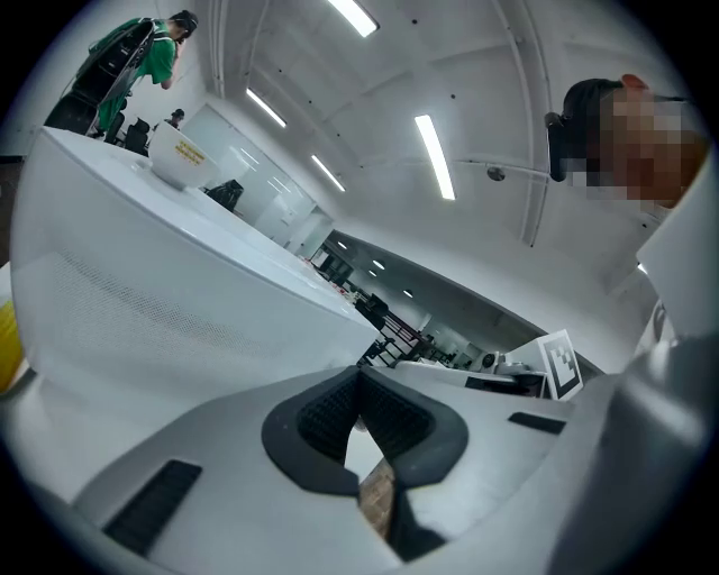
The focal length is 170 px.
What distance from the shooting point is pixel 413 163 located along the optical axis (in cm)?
287.2

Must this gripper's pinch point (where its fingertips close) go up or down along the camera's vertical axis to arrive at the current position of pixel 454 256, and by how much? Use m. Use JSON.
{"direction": "up", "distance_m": 0.596}

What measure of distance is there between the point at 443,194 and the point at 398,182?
201.9cm

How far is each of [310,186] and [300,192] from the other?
348 mm

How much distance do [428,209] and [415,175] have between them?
0.872 metres

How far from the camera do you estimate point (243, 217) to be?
389.9cm

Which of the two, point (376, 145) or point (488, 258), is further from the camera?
point (376, 145)

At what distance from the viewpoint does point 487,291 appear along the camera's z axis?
2582 mm

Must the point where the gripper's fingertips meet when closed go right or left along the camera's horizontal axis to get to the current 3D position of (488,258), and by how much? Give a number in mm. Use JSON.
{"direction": "right", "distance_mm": 2427}

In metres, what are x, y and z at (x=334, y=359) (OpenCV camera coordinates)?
(-0.036, 0.117, 0.245)

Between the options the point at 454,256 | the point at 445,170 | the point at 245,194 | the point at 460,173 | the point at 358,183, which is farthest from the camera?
the point at 358,183

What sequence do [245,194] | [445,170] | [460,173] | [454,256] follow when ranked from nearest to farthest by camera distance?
[445,170]
[460,173]
[454,256]
[245,194]

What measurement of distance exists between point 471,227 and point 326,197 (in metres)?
4.167

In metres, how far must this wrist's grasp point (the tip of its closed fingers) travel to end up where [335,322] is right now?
0.116

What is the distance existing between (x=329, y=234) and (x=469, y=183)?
13.288ft

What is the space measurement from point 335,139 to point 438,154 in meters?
3.391

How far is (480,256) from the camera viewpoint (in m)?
2.796

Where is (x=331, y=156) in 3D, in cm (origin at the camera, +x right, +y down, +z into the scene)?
(-75.1, -372.2, 425.5)

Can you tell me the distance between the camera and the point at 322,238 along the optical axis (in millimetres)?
5295

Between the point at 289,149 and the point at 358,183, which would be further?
the point at 358,183

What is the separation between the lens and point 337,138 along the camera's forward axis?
3.552 meters

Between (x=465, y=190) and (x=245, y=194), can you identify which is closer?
(x=465, y=190)

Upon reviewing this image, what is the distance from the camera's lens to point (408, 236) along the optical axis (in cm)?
384.9

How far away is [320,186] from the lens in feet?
15.552

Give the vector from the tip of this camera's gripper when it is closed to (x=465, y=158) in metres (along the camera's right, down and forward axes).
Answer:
(1.712, -2.048, 1.960)

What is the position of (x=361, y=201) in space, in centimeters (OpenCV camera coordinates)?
(11.3, -267.2, 518.7)

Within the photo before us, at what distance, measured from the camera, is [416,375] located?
13.2cm
